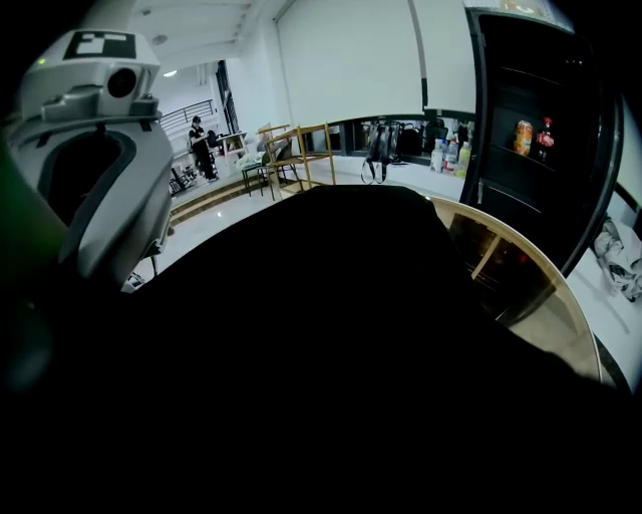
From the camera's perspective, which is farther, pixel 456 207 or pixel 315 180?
pixel 315 180

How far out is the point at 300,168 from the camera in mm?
1740

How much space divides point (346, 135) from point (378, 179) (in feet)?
2.381

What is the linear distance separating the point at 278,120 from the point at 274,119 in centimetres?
12.7

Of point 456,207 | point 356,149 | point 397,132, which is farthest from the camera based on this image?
point 356,149

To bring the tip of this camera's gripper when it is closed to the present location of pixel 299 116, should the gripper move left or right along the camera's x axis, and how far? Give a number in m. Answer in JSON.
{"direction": "left", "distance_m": 0.226}

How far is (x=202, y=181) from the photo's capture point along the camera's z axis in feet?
8.970

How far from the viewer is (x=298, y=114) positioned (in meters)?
1.545

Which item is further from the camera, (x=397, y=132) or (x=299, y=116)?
(x=299, y=116)

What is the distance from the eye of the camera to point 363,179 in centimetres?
114.2

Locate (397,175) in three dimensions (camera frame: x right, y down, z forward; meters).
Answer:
(0.542, -0.526, 0.896)

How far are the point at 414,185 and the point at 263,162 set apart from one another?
6.482ft

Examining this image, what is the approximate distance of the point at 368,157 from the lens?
1.067m

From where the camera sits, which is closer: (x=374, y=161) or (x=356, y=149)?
(x=374, y=161)

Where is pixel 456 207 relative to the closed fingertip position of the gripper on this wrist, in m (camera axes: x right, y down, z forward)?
(0.310, -0.152, 0.149)

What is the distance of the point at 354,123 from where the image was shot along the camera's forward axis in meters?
1.187

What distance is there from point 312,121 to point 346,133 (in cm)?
48.6

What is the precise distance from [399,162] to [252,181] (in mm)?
2517

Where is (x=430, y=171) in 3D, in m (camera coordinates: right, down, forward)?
(0.693, -0.501, 0.739)

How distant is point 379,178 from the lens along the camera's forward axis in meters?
1.013

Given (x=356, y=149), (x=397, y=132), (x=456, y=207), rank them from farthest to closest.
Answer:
(x=356, y=149), (x=397, y=132), (x=456, y=207)

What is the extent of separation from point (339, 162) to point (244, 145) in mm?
2628

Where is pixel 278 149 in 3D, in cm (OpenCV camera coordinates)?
(-48.7, -128.7, 164.4)

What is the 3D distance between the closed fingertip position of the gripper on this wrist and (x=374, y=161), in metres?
1.305

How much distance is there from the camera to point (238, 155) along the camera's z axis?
8.818 ft

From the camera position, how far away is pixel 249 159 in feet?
6.659
